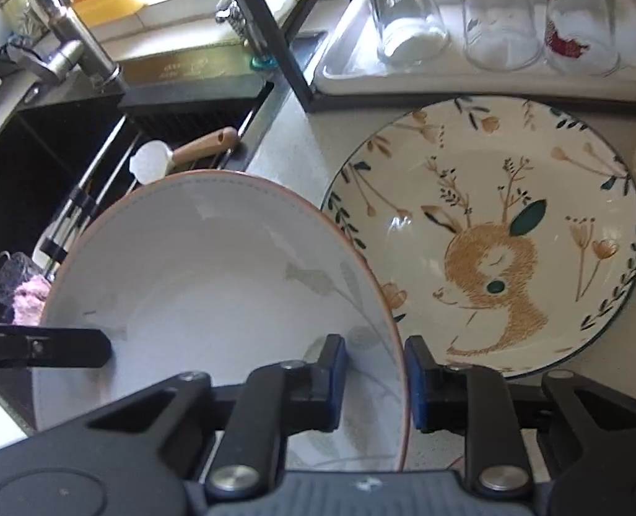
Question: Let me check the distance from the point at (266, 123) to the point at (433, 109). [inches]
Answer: 6.2 in

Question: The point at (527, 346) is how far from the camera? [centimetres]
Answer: 20.8 cm

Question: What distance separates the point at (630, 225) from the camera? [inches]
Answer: 7.9 in

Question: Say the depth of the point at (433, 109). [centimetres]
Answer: 28.3 cm

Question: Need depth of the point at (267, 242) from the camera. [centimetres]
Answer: 16.5 cm

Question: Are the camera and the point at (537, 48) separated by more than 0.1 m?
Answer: yes

